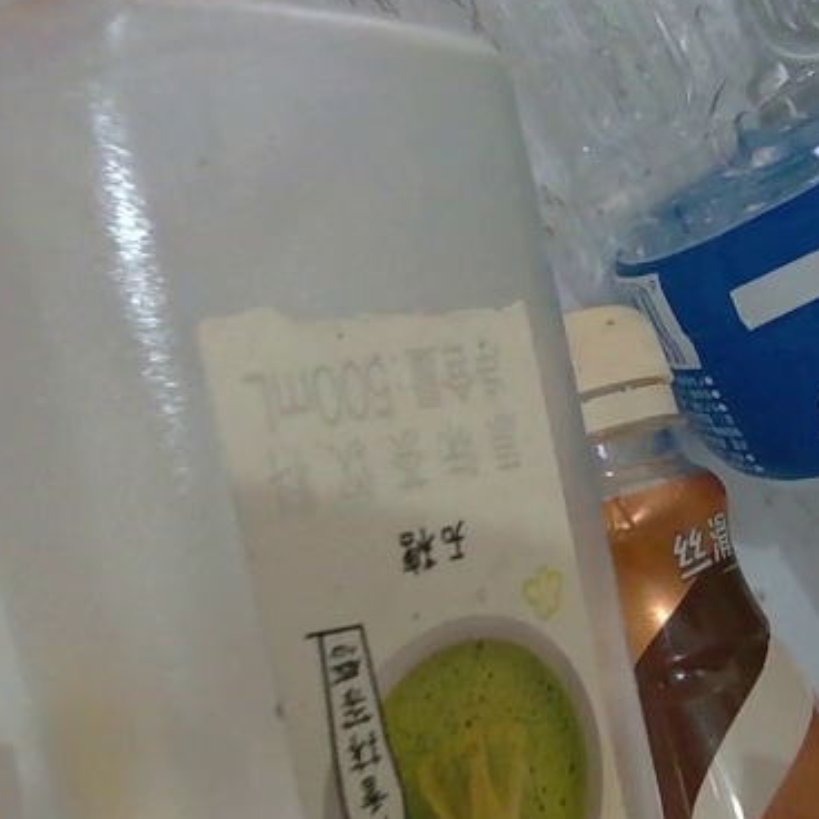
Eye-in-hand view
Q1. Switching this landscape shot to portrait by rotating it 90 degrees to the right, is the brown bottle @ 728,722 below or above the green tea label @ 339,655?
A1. Below

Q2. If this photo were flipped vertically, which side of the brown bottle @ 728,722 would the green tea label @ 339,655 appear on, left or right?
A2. Left

